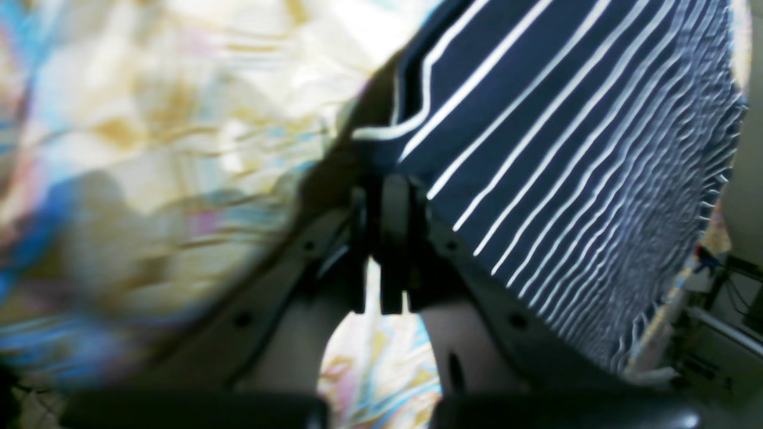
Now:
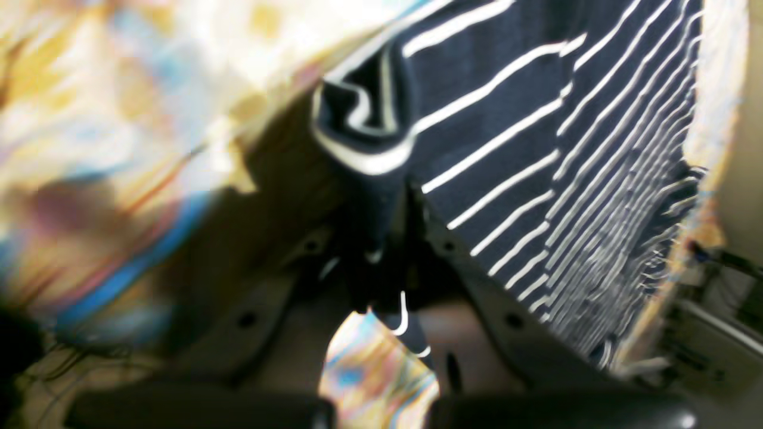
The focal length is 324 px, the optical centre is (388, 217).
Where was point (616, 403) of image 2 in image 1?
on the gripper
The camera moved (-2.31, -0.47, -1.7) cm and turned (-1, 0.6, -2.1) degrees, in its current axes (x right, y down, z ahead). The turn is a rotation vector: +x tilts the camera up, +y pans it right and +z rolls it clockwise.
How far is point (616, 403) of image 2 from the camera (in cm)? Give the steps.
Match in image 1: it moves with the camera, so can't triangulate
Estimated depth ≈ 4.0 cm
